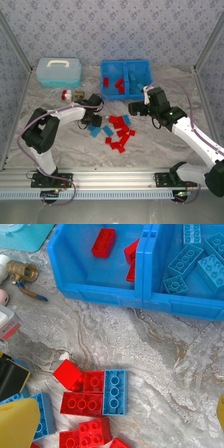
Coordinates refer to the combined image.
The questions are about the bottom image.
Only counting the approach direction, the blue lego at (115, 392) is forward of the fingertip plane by 139 millimetres.
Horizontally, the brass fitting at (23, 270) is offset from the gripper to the left.
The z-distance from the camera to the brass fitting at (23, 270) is 377 millimetres.
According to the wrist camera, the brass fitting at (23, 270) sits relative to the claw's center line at 35 millimetres up.
